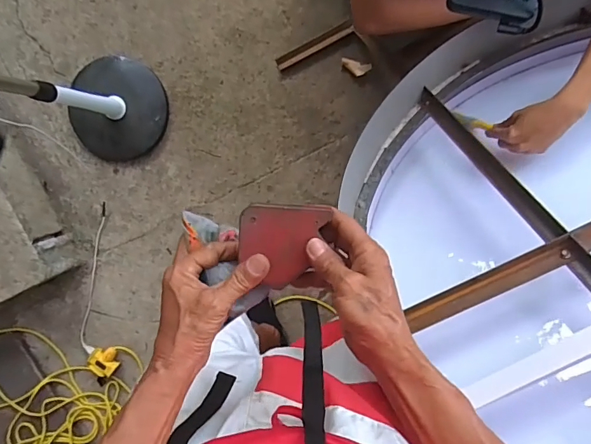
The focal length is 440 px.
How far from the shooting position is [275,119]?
3.940 ft

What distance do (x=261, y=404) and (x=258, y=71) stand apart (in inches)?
36.33

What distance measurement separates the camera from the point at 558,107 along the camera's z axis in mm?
706

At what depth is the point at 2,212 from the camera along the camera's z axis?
1086mm

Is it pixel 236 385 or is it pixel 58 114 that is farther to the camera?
pixel 58 114

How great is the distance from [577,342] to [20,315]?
4.657 feet

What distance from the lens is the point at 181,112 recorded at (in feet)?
4.024

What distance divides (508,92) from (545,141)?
0.233 metres

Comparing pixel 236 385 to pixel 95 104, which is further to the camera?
pixel 95 104

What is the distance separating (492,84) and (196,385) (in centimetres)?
81.2

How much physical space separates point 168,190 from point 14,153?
1.351 ft

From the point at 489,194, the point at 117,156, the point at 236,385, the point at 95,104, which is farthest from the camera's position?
the point at 117,156

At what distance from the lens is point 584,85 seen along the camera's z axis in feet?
2.245

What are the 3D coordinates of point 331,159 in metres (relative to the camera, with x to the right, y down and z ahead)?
(0.098, -0.171, 1.202)

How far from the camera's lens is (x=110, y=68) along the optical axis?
1.218 meters

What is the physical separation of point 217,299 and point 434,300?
0.352 m

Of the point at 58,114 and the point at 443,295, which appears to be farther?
the point at 58,114

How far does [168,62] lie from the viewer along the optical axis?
1206 millimetres

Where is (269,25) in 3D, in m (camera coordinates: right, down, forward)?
(-0.069, -0.518, 1.155)

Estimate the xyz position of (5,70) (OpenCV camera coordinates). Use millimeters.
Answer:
(-819, -426, 1239)

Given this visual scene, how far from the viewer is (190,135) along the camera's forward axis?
123.2 centimetres

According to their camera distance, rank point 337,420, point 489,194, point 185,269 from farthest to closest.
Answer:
point 489,194
point 337,420
point 185,269

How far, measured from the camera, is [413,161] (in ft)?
2.866
